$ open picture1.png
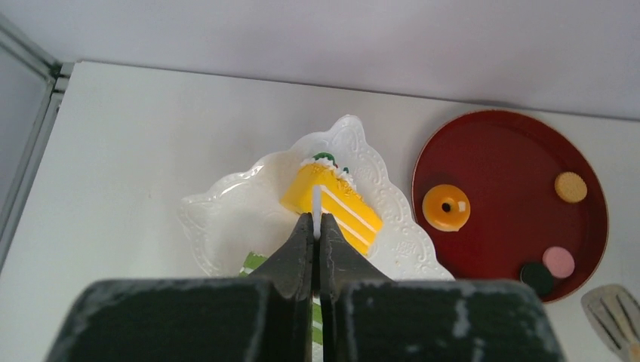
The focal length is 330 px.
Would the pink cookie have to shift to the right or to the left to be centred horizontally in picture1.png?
Left.

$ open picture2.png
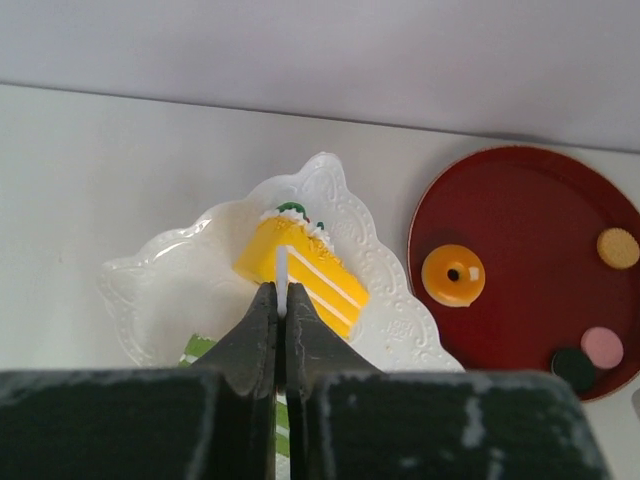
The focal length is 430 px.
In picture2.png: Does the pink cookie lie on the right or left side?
Right.

